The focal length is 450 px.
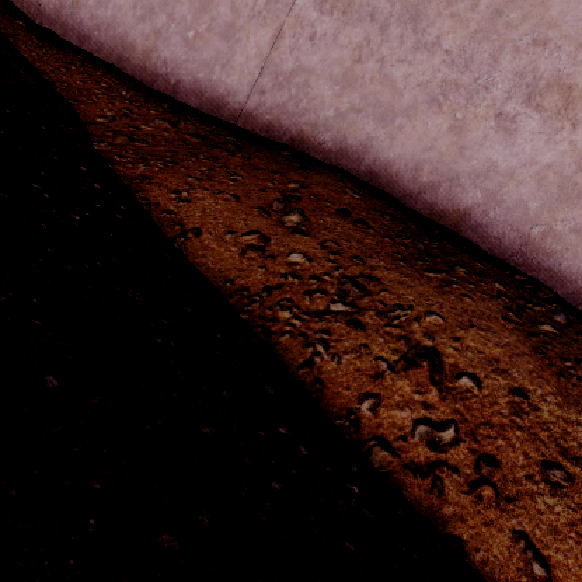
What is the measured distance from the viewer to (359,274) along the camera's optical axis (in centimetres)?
274

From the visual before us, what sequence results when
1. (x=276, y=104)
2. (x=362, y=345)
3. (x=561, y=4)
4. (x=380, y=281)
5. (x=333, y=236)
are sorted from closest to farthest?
(x=362, y=345), (x=380, y=281), (x=333, y=236), (x=561, y=4), (x=276, y=104)

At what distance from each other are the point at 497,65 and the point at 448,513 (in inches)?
128

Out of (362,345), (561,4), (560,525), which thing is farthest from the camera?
(561,4)

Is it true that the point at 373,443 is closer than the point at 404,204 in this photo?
Yes

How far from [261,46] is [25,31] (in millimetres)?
3603

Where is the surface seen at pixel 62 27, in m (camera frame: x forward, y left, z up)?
(5.75, 3.18, 3.67)

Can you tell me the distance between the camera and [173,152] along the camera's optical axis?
12.1 ft

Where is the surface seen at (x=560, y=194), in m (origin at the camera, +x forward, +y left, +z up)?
(3.52, -1.96, 0.72)

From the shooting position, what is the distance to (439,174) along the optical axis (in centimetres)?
387

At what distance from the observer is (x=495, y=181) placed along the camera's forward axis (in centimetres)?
369

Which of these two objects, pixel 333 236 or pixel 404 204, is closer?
pixel 333 236

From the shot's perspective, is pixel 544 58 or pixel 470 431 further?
pixel 544 58

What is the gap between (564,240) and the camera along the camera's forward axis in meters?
3.55

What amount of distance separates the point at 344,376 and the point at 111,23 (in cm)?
553

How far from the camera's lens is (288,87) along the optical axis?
437 centimetres

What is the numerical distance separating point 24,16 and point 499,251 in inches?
277

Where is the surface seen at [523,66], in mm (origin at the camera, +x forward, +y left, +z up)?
(3508, -1725, 1692)

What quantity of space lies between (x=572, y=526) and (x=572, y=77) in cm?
299

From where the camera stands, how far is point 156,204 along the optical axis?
9.81ft

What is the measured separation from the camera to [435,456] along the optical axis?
6.72 feet

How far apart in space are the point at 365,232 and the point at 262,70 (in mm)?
2386

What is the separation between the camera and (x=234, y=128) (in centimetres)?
455
